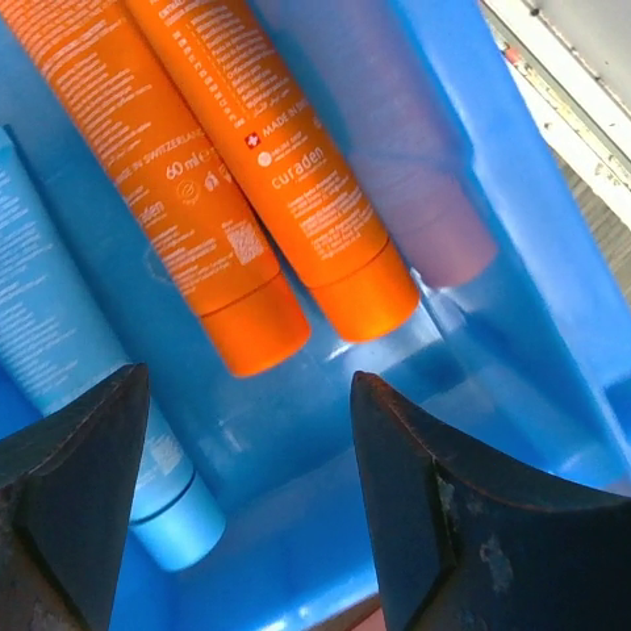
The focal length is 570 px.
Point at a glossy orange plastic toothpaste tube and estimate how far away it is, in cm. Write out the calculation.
Position in the image: (88, 51)
Endpoints: (119, 192), (206, 137)
Span in the image = sqrt((206 - 119)**2 + (192 - 137)**2) = 103 px
Real span ~ 2.9 cm
Distance from the camera = focal length * real span / span in the image = 570 * 2.9 / 103 = 16.0 cm
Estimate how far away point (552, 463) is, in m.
0.15
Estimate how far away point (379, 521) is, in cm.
11.1
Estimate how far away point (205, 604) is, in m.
0.18
